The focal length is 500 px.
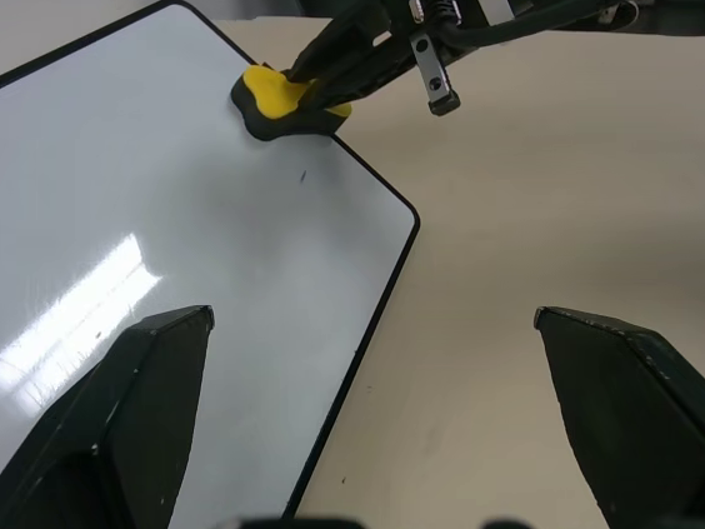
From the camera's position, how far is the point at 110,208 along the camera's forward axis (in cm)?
21.9

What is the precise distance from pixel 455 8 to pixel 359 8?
0.171 ft

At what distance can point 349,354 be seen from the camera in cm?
27.4

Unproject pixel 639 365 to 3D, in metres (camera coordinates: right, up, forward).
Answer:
(0.041, -0.015, 0.072)

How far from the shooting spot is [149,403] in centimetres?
6.7

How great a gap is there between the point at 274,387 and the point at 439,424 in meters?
0.087

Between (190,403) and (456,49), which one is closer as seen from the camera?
(190,403)

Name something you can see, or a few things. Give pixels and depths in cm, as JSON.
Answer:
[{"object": "eraser", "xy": [284, 98], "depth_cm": 29.1}]

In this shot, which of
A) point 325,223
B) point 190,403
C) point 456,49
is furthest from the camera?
point 325,223

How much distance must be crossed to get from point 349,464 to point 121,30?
254 mm

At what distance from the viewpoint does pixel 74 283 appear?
19.7cm

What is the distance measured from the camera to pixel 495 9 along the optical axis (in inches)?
8.53

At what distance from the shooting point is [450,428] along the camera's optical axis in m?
0.249

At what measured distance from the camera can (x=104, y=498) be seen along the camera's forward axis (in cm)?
5.8

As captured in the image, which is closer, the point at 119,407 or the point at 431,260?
the point at 119,407

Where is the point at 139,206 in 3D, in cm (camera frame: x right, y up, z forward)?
(-10.0, 2.7, 22.9)

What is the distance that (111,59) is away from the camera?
247mm
